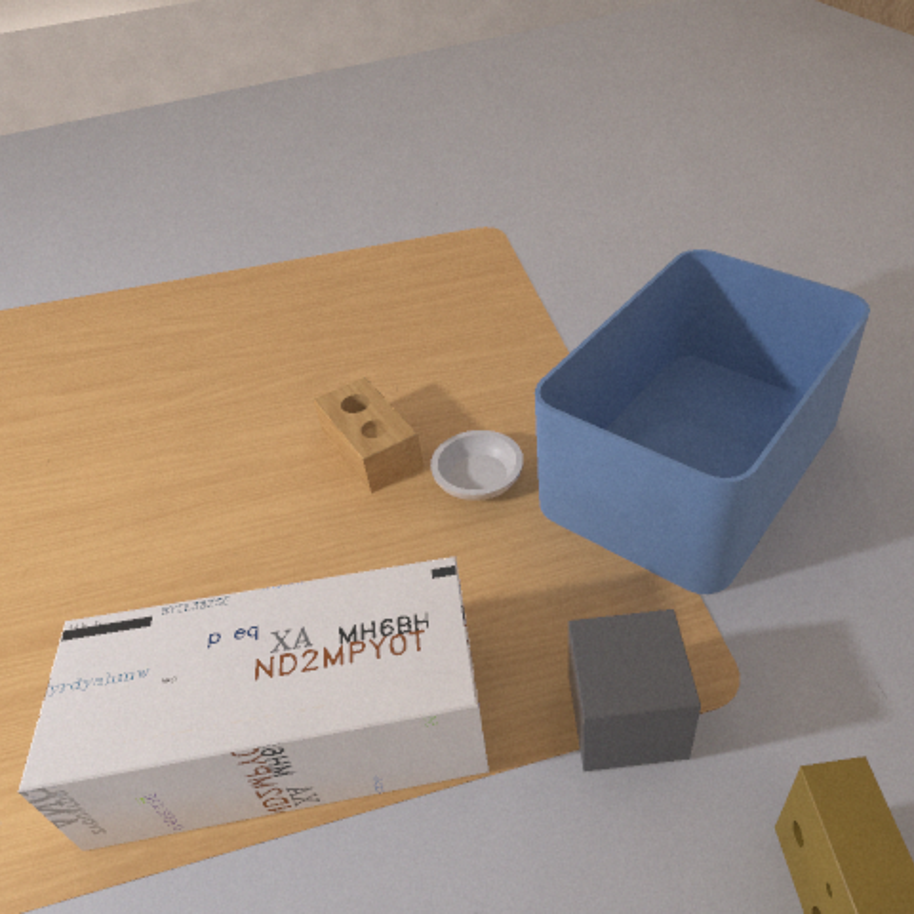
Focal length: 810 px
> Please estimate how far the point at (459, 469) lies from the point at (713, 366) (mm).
175
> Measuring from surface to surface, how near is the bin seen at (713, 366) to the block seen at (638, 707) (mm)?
43
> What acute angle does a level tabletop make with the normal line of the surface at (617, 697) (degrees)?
90
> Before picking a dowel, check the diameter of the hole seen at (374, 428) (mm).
15
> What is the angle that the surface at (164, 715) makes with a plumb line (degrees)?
90
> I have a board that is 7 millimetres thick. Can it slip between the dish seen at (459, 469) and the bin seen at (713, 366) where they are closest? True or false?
true
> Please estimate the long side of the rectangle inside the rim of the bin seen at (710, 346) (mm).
161
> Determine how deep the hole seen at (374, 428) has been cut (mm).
5
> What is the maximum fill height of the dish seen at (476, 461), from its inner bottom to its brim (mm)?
10
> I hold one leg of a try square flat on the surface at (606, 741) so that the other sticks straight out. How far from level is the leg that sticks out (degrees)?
0
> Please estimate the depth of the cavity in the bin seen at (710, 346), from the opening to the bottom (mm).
74
